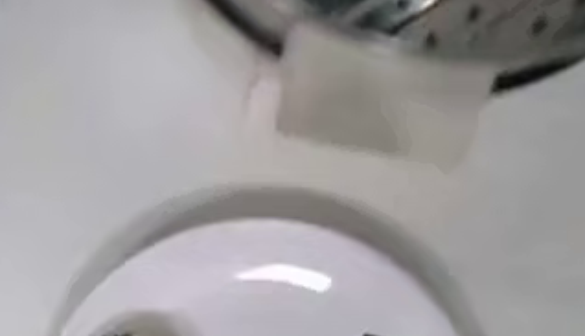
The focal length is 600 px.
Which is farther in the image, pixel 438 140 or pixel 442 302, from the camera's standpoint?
pixel 442 302

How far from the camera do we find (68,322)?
0.384 meters

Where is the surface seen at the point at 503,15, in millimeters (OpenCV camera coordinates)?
(101, -73, 311)

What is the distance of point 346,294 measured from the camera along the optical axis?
42.4 centimetres

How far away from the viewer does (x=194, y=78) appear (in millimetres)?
440

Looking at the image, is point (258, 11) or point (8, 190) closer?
point (258, 11)

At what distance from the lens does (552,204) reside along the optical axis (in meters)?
0.459

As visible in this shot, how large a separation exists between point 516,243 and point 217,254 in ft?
0.709

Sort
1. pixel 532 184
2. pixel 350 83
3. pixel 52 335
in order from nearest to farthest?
1. pixel 350 83
2. pixel 52 335
3. pixel 532 184

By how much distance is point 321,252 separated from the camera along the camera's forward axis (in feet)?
1.365

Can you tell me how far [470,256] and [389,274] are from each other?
0.227 ft

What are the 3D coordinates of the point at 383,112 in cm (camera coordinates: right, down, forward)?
(3.6, -2.2, 25.4)

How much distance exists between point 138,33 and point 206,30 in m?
0.050

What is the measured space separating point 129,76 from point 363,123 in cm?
23.8

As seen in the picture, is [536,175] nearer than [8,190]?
No

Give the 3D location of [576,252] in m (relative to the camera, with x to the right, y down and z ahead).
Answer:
(0.203, 0.062, 0.457)

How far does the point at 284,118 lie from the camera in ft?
0.831

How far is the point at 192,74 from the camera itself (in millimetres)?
440

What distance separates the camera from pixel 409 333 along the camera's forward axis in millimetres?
425

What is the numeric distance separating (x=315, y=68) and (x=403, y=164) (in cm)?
21.7

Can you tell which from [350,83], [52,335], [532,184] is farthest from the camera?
[532,184]

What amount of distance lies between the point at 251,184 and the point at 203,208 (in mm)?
39

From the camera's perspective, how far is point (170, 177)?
431 millimetres
